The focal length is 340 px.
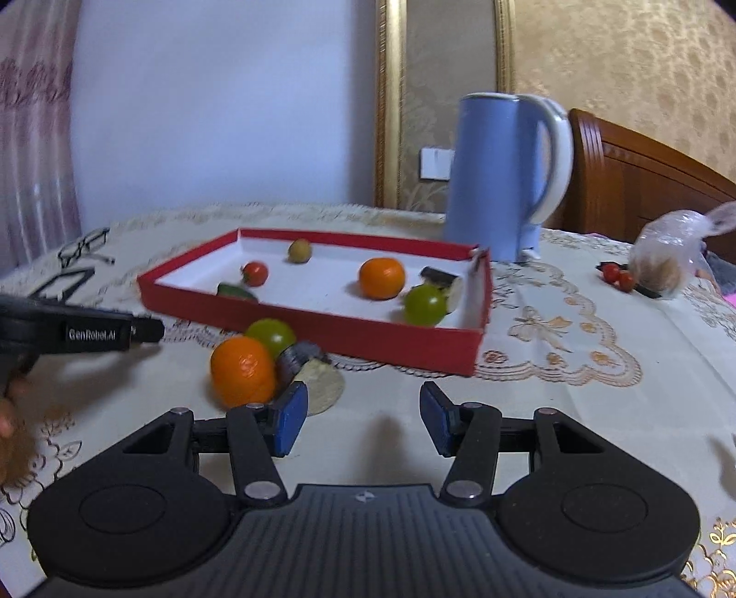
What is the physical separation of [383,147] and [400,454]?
0.892m

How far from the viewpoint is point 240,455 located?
0.068 m

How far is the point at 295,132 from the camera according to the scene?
0.963 m

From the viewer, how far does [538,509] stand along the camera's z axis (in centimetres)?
4.7

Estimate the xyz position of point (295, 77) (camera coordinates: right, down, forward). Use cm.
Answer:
(-21.6, -72.0, 88.6)

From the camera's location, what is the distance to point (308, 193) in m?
1.049

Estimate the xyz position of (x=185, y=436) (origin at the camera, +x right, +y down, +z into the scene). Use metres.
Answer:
(-0.045, 0.032, 0.073)

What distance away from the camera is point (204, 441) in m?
0.083

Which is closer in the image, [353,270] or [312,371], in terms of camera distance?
[312,371]

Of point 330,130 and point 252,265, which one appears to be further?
point 330,130

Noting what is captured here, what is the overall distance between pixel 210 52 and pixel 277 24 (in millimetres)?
242

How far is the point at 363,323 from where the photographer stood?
22.2 cm

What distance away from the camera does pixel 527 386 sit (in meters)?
0.209

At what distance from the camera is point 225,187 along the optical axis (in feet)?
3.401

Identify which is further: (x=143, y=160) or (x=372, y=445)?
(x=143, y=160)

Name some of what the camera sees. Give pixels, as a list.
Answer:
- plastic bag [667,253]

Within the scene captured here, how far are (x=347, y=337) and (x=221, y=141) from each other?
103.9 centimetres

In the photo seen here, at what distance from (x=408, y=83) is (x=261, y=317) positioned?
0.886 meters
